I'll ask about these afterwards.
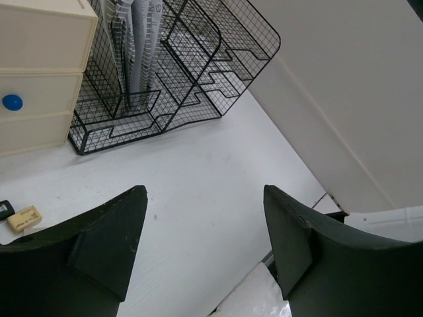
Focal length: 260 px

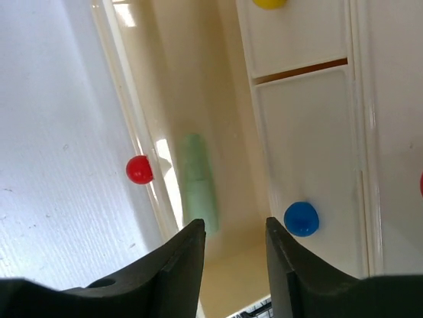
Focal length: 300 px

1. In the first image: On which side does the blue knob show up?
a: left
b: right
a: left
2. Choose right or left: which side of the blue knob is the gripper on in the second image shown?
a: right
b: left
b: left
